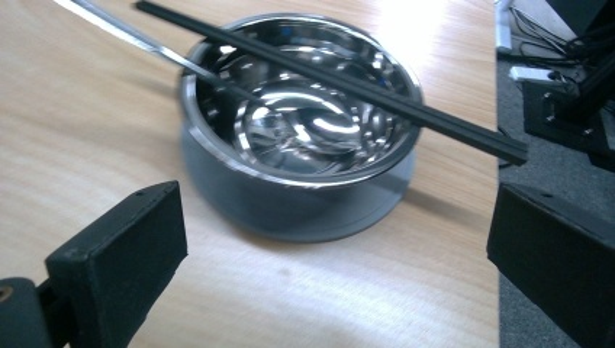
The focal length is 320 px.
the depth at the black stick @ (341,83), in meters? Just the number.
0.172
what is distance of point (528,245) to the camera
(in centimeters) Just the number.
7.8
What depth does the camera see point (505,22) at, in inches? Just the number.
60.9
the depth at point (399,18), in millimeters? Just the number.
320
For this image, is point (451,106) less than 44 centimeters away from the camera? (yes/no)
Yes.
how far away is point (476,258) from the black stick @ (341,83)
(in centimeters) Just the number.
13.0
